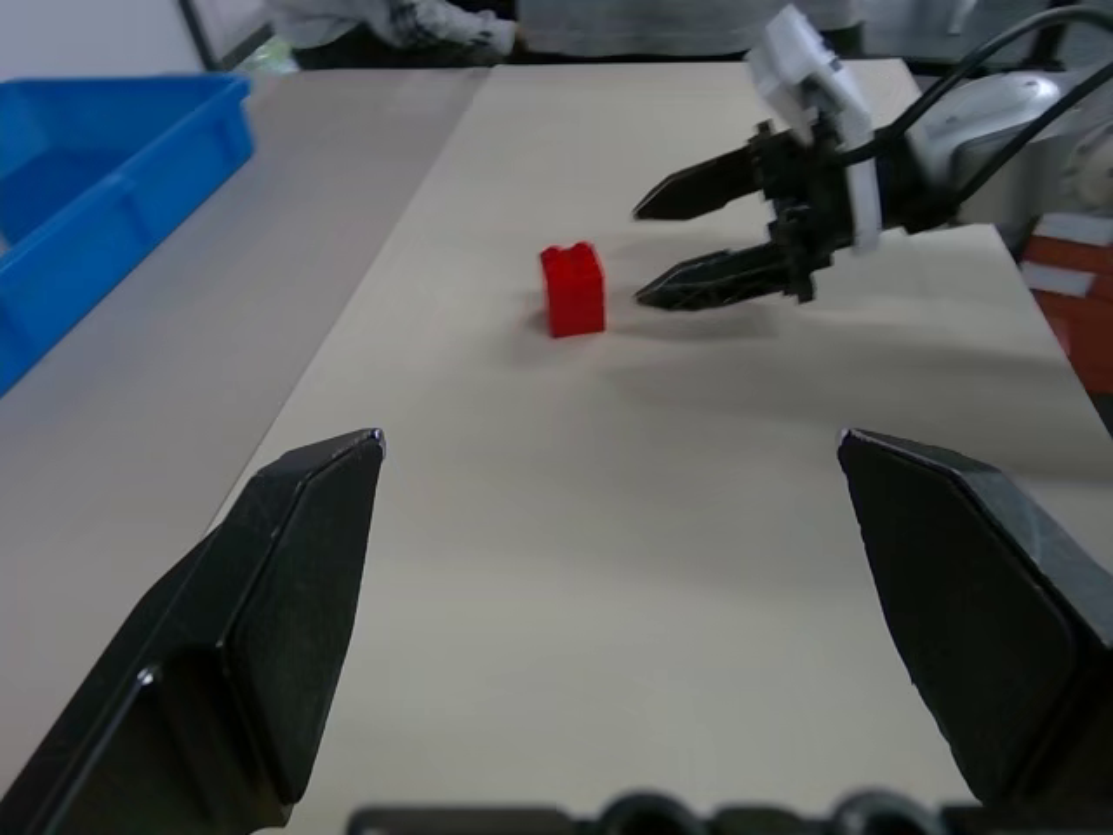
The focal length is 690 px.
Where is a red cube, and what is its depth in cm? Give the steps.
Pixel: (574, 287)
Opposite edges: (569, 245), (579, 335)
Apparent span = √((579 - 569)² + (335 - 245)²) = 91 px
Physical span ≈ 4.7 cm
Depth = focal length · physical span / apparent span = 690 · 4.7 / 91 = 35.6 cm
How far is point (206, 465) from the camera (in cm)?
32.7
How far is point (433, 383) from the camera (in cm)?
35.5
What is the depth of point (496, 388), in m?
0.35
